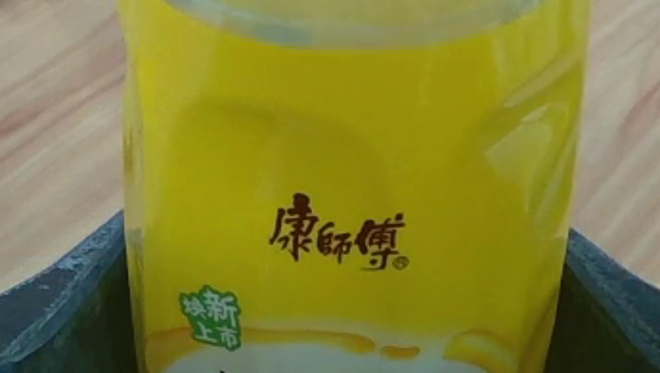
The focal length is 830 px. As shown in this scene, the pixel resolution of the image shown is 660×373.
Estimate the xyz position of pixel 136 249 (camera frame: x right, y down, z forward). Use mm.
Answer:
(-24, 8, 104)

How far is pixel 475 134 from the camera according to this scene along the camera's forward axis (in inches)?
3.10

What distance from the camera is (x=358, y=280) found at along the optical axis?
85 mm

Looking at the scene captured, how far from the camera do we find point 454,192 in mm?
81

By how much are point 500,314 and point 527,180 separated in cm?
1.8

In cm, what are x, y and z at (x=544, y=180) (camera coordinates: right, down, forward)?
(2.4, -0.1, 9.1)

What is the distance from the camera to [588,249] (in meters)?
0.121

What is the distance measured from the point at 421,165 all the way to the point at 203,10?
0.081 ft

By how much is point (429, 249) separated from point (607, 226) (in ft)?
1.037

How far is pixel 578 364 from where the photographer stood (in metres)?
0.113

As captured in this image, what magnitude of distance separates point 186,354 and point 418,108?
45mm

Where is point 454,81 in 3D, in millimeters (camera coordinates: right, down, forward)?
(11, -10, 75)

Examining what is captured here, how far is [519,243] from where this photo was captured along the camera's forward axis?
9.3cm

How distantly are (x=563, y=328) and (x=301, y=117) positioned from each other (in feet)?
0.205

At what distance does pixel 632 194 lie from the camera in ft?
1.267

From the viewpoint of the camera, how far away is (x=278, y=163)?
0.256ft

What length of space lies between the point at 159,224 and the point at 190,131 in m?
0.016

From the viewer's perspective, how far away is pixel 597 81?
42.0 centimetres
